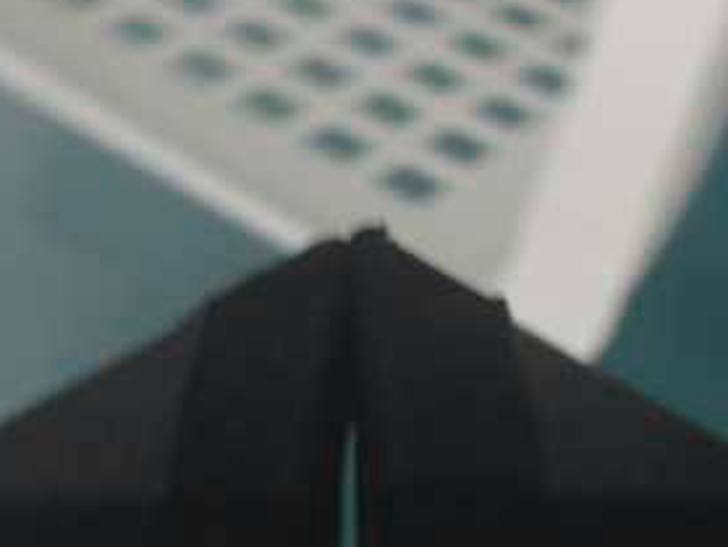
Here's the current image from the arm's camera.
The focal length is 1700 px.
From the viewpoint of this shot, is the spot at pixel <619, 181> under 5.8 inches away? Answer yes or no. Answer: no
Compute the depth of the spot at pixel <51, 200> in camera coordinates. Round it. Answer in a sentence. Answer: The picture puts the spot at pixel <51, 200> at a depth of 18 inches.
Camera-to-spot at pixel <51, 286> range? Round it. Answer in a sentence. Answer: The distance between the lens and the spot at pixel <51, 286> is 18 inches.
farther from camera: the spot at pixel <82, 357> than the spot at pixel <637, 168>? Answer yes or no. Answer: yes
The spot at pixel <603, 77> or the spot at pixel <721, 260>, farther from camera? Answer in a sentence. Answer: Measured from the camera, the farther of the spot at pixel <603, 77> and the spot at pixel <721, 260> is the spot at pixel <721, 260>.
